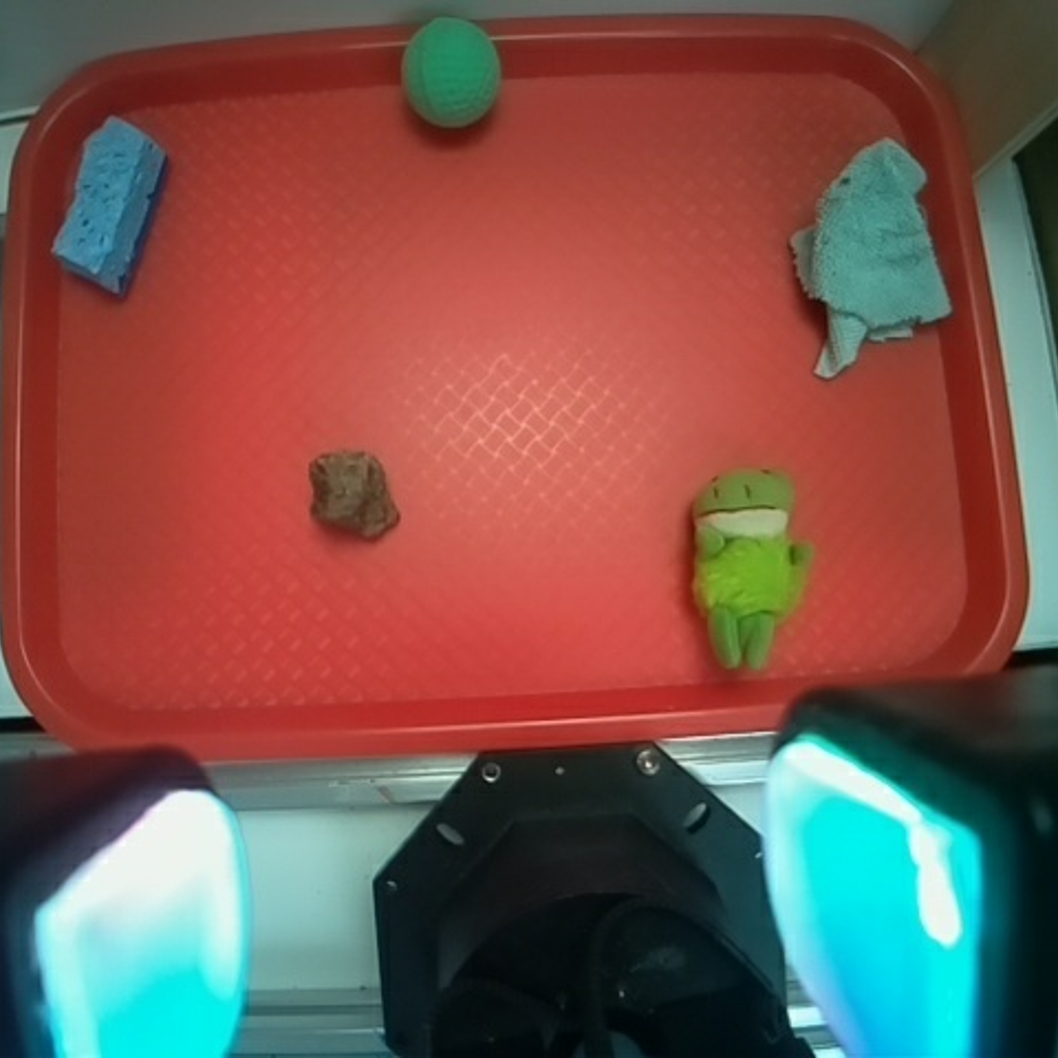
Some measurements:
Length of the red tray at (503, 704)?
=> Approximately 41.4 cm
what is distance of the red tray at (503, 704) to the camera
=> Approximately 28.6 cm
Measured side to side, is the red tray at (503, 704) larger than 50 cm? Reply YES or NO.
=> NO
